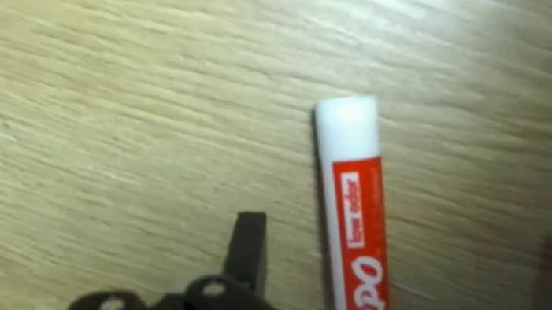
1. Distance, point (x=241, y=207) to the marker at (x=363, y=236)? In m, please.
About 0.039 meters, straight-line.
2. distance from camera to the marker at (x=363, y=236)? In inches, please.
Roughly 6.8 inches from the viewpoint.
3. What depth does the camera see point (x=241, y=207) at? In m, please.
0.182 meters, roughly.
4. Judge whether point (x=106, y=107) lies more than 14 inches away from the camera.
no
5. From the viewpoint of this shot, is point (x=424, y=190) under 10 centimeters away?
no
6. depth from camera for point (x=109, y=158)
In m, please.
The depth is 0.185 meters.
